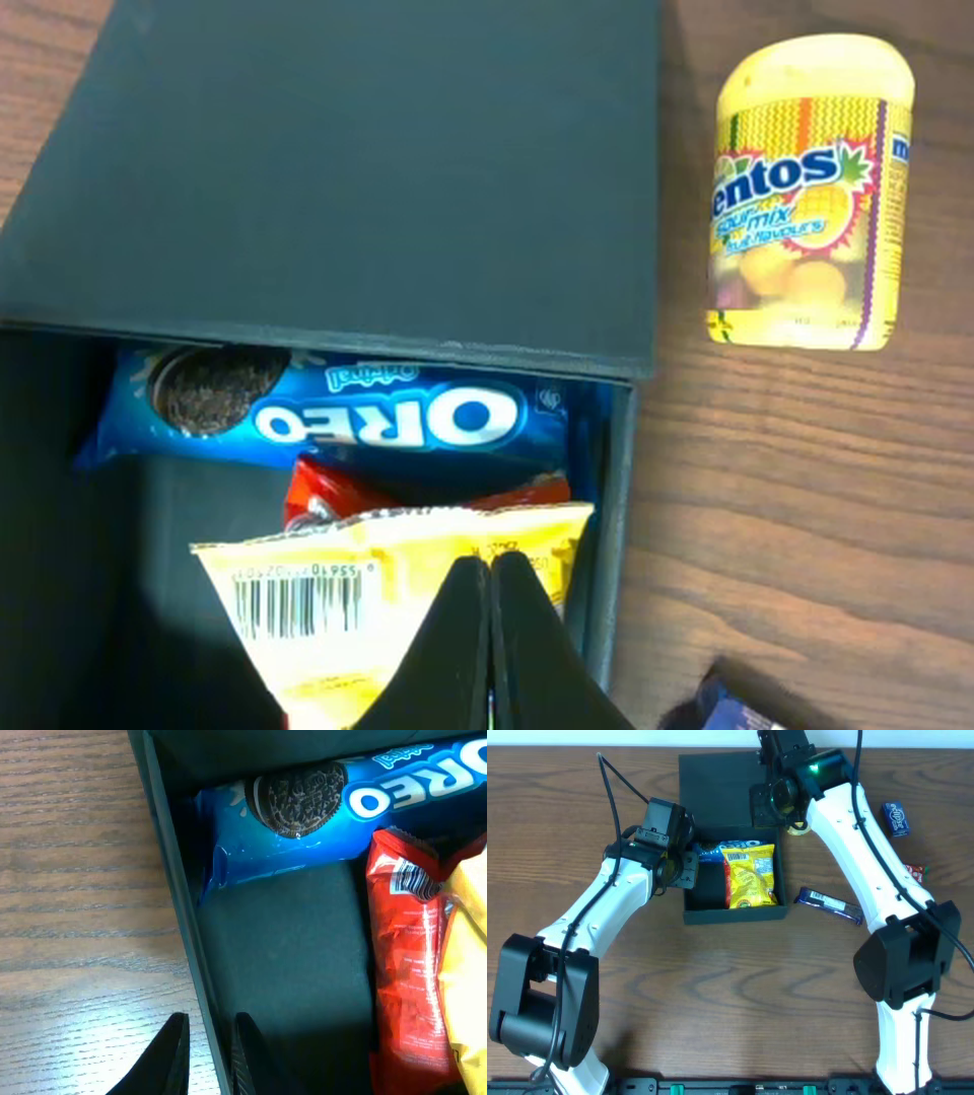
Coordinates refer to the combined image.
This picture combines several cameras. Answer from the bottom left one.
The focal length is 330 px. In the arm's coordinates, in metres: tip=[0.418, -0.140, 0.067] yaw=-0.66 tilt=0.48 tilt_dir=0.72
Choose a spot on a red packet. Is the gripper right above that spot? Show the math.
Red packet: pixel (403, 963)
Where the gripper would land: (190, 980)
Error right in the picture ≈ 0.084 m
Error up in the picture ≈ 0.014 m
Picture right, in the arm's axes = (cos(yaw), sin(yaw)) = (cos(-0.66), sin(-0.66)) = (0.790, -0.613)
Picture up, in the arm's axes = (-sin(yaw), cos(yaw)) = (0.613, 0.790)
Move = error right × picture right + error up × picture up = 0.084 × (0.790, -0.613) + 0.014 × (0.613, 0.790) = (0.075, -0.040) m
Target = tip + move = (0.418, -0.140) + (0.075, -0.040) = (0.493, -0.180) m
Length of the move = √(0.075² + (-0.040)²) = 0.085 m
Lined up (within 0.02 m)? 0.085 ≥ 0.02, so no
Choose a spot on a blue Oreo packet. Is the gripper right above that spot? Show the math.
Blue Oreo packet: pixel (338, 800)
Where the gripper would land: (190, 980)
Error right in the picture ≈ 0.053 m
Error up in the picture ≈ 0.079 m
Picture right, in the arm's axes = (cos(yaw), sin(yaw)) = (cos(-0.66), sin(-0.66)) = (0.790, -0.613)
Picture up, in the arm's axes = (-sin(yaw), cos(yaw)) = (0.613, 0.790)
Move = error right × picture right + error up × picture up = 0.053 × (0.790, -0.613) + 0.079 × (0.613, 0.790) = (0.090, 0.030) m
Target = tip + move = (0.418, -0.140) + (0.090, 0.030) = (0.508, -0.110) m
Length of the move = √(0.090² + 0.030²) = 0.095 m
Lined up (within 0.02 m)? 0.095 ≥ 0.02, so no
